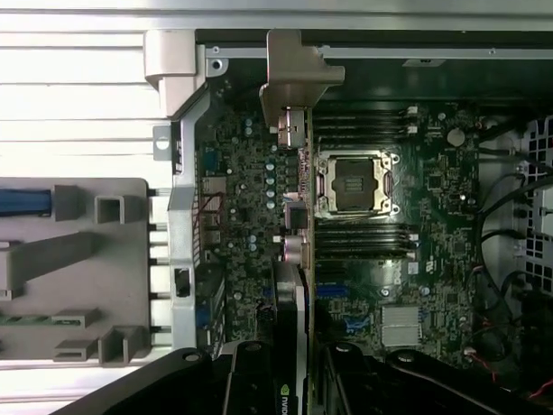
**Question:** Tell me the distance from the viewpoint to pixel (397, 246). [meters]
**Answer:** around 0.39 meters

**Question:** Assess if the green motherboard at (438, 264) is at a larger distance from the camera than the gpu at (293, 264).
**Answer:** yes

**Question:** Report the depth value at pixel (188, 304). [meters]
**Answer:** around 0.24 meters

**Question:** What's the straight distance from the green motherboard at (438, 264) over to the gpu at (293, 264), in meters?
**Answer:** around 0.31 meters

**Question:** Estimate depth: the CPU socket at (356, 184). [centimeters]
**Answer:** around 39 centimeters

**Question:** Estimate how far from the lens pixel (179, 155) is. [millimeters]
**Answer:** around 251 millimeters

